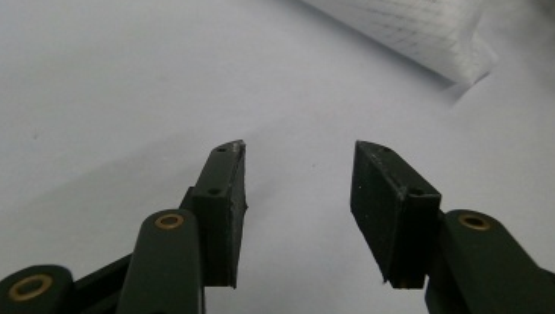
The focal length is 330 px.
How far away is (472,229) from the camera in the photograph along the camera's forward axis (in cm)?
6.9

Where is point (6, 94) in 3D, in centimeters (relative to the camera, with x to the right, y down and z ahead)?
(-11.0, -2.5, 13.0)

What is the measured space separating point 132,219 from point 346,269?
9.3cm

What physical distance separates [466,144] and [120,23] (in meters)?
0.20

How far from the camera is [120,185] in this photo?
0.426ft

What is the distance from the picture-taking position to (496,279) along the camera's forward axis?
0.06m

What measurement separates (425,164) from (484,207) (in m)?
0.04

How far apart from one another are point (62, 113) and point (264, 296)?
0.11 meters

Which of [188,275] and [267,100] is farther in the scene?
[267,100]

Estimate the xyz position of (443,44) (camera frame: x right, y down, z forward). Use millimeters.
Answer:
(95, -64, 192)

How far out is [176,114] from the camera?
0.15 metres

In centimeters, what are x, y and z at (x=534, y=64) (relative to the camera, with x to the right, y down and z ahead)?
(19.2, -6.9, 25.2)

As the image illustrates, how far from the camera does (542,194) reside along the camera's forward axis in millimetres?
203

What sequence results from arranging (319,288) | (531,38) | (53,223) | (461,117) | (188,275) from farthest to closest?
(531,38)
(461,117)
(319,288)
(53,223)
(188,275)

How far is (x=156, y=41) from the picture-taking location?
0.16 meters

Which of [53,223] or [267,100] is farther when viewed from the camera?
[267,100]

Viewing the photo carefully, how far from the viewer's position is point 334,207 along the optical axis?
0.509 ft

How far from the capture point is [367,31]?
20.1 cm

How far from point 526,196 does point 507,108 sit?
0.199 ft

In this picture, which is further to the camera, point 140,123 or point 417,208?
point 140,123

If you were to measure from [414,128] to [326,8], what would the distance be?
89mm

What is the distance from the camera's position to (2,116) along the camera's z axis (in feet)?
0.41

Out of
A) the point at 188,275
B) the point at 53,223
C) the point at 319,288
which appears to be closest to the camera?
the point at 188,275
